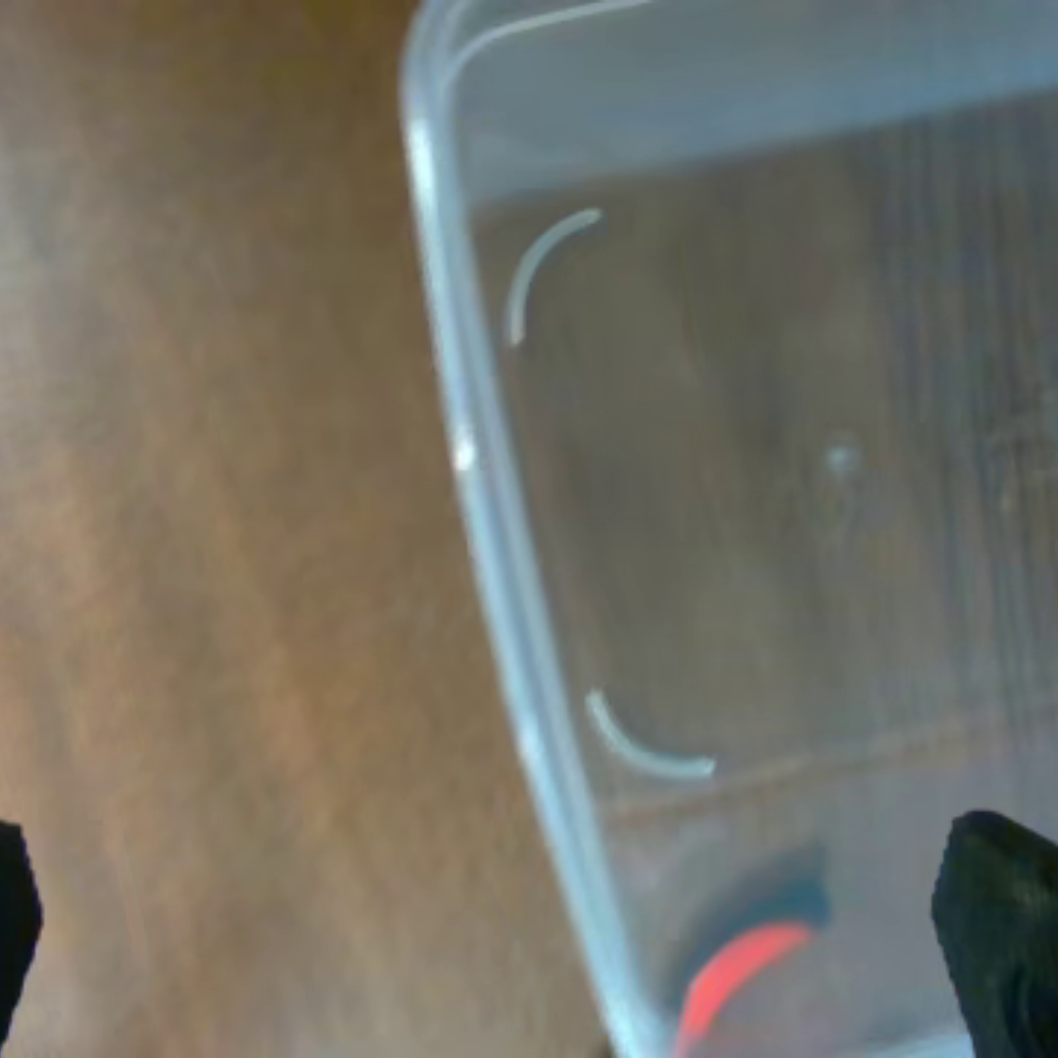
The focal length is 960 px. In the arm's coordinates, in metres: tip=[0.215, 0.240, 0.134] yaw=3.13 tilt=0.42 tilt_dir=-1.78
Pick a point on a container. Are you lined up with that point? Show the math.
Container: at (933, 280)
Spot straight below the gripper: (440, 637)
Offset right in the image ≈ 0.126 m
Offset up in the image ≈ 0.093 m
Image right, in the arm's axes = (cos(yaw), sin(yaw)) = (cos(3.13), sin(3.13)) = (-1.000, 0.012)
Image up, in the arm's axes = (-sin(yaw), cos(yaw)) = (-0.012, -1.000)
Move = offset right * image right + offset up * image up = 0.126 * (-1.000, 0.012) + 0.093 * (-0.012, -1.000) = (-0.127, -0.091) m
Target = tip + move = (0.215, 0.240) + (-0.127, -0.091) = (0.088, 0.149) m
Distance to move = sqrt((-0.127)^2 + (-0.091)^2) = 0.156 m
Lined up (within 0.02 m)? 0.156 >= 0.02, so no
